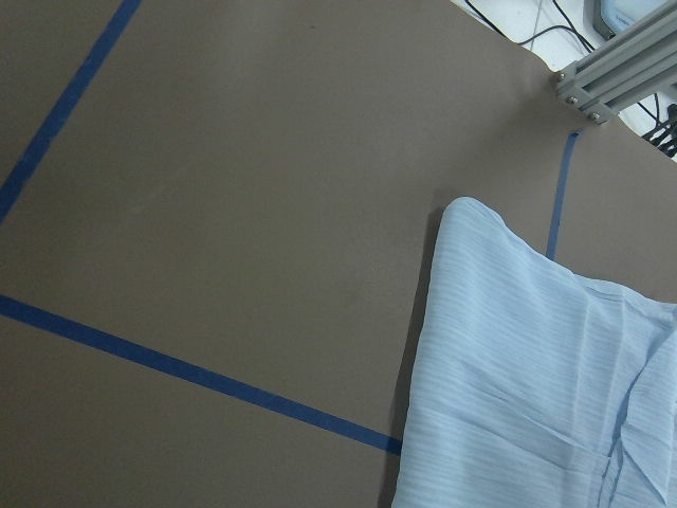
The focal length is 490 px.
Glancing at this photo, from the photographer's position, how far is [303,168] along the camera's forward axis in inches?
14.49

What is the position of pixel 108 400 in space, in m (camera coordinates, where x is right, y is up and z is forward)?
(-0.133, -0.083, 0.283)

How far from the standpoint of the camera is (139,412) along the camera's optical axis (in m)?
0.29

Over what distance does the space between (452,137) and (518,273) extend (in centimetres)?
13.3

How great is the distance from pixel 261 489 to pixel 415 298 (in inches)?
6.84

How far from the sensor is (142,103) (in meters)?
0.33

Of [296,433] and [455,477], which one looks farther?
[455,477]

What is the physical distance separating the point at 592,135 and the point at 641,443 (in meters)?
0.30

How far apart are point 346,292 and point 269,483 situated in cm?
13.6

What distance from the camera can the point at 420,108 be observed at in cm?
42.9

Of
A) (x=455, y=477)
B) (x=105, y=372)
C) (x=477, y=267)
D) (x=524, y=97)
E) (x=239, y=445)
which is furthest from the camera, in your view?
(x=524, y=97)

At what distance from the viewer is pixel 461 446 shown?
0.36 m

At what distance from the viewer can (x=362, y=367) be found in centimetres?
35.2

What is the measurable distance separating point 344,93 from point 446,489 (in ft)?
1.02

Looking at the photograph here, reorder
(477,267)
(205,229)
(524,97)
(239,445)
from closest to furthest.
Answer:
(239,445), (205,229), (477,267), (524,97)

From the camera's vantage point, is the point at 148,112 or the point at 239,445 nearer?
the point at 239,445

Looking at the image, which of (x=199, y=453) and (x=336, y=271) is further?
(x=336, y=271)

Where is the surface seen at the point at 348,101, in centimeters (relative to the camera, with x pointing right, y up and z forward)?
(0.8, 12.6, 39.9)

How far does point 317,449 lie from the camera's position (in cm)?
32.5

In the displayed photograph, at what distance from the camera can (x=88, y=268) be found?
29.4 centimetres

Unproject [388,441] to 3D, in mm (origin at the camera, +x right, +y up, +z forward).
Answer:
(35, -130, 346)

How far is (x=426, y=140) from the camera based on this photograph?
42.4cm

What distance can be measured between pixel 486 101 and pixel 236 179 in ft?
0.85
